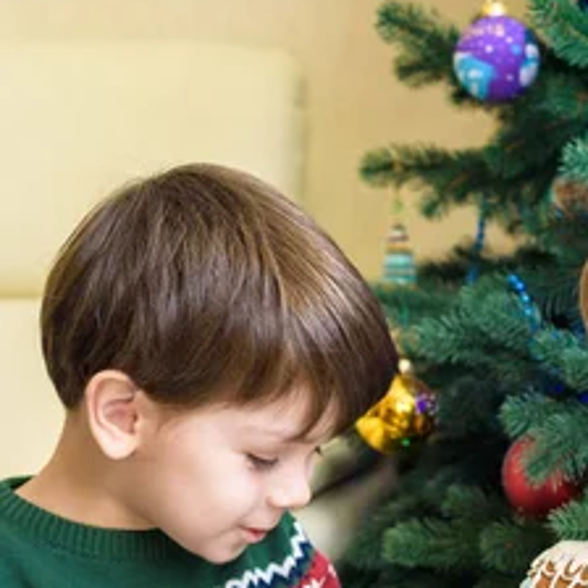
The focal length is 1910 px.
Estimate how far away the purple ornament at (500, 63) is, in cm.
198.5
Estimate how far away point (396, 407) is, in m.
2.11
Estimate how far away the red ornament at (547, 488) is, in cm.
190.8
